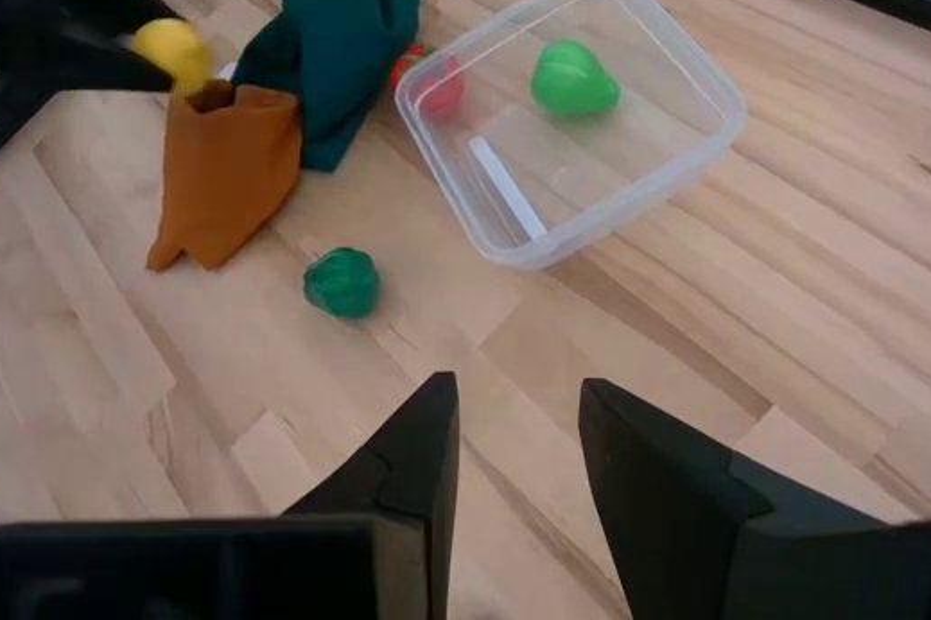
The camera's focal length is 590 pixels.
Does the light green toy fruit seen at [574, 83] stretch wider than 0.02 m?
yes
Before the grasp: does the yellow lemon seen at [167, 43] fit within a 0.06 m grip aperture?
yes
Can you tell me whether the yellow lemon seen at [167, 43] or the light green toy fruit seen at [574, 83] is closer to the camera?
The yellow lemon is nearer the lens.
